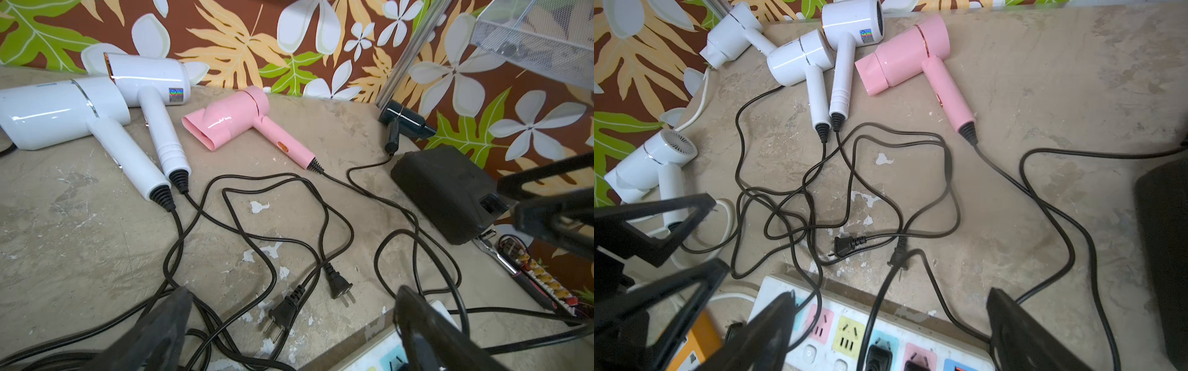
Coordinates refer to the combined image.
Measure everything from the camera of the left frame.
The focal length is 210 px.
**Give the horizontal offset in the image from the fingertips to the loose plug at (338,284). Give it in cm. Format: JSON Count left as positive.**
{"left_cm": -5.4}

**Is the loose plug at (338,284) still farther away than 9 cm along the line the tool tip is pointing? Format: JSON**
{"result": true}

